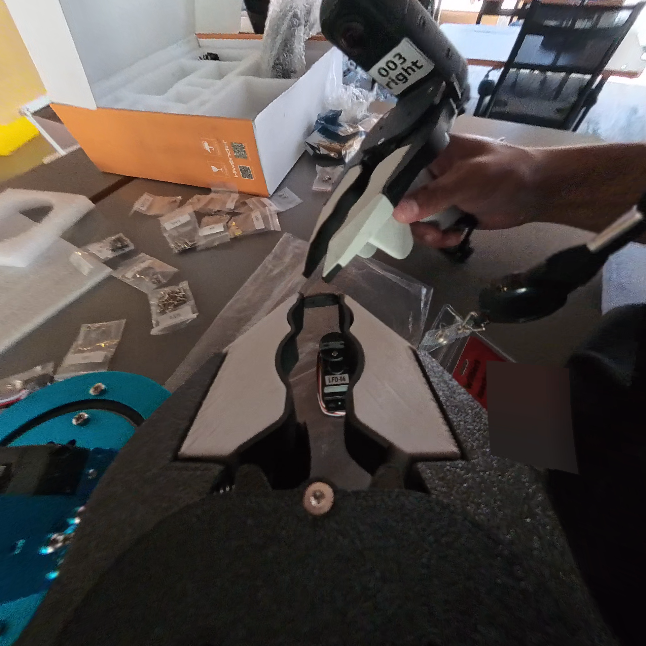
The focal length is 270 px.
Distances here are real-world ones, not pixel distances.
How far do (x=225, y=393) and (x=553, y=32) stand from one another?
7.617 feet

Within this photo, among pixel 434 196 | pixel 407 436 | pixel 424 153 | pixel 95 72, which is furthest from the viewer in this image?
pixel 95 72

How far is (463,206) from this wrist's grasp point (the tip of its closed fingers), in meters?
0.147

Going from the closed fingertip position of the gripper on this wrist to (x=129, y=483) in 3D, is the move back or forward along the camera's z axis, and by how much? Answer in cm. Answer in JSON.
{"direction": "back", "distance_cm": 9.5}

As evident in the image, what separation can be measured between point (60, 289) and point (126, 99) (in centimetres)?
30.1

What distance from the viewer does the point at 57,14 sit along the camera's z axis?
0.250m

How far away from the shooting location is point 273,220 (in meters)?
0.323

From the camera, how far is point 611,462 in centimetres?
17.1

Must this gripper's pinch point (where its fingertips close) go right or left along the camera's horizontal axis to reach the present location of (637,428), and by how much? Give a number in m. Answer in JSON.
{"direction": "right", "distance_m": 0.196}

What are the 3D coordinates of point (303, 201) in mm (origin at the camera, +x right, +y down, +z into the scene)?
(-25, -155, 346)

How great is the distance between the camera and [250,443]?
65mm

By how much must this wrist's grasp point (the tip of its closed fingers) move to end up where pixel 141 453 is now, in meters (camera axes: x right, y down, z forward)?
(-0.042, 0.045, -0.090)

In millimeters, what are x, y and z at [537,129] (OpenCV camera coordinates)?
(334, -301, 422)

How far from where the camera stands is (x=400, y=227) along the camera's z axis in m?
0.201

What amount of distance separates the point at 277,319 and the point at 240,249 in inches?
8.64

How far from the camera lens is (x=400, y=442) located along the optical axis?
0.216 ft

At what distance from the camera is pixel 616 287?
9.87 inches

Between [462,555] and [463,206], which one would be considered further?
[463,206]

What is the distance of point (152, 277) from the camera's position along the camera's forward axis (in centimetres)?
28.3

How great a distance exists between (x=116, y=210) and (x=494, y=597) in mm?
468

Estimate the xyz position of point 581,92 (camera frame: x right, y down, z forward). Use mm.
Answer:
(1391, -1241, 1460)

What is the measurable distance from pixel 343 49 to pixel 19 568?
0.983 ft

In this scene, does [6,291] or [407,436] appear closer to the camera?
[407,436]

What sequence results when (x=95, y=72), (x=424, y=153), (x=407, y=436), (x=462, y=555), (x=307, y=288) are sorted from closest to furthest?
(x=462, y=555) < (x=407, y=436) < (x=424, y=153) < (x=307, y=288) < (x=95, y=72)

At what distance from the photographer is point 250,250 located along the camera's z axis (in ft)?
0.987

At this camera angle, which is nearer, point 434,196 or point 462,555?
point 462,555

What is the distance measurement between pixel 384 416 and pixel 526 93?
93.97 inches
